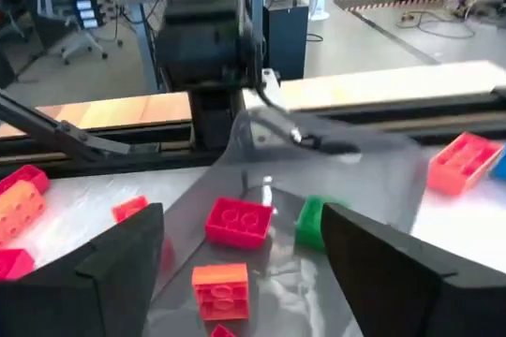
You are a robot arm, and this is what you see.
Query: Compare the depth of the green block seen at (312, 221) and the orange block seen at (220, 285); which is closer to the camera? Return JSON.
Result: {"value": "orange block"}
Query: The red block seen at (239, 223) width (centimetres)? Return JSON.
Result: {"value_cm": 4.6}
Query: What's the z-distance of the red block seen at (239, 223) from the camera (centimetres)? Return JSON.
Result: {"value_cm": 23.8}
